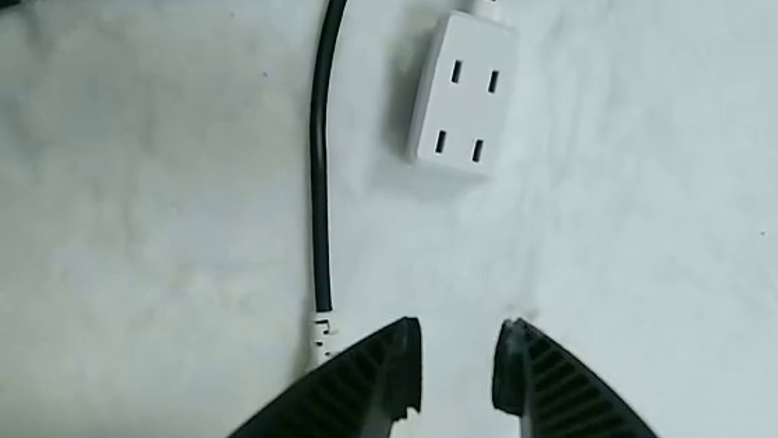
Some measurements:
How broad is the socket block?
28 mm

What length does the socket block have?
46 mm

What depth would a depth sensor at the camera report for the socket block?
192 mm

